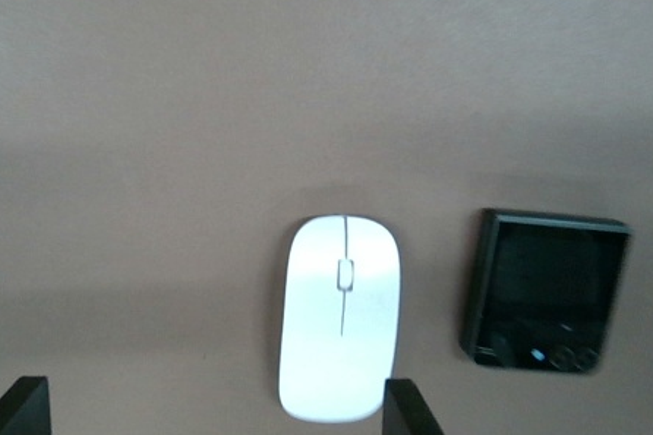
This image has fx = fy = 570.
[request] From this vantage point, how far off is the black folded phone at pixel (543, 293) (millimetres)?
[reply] 291 millimetres
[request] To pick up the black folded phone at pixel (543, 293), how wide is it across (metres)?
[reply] 0.076 metres
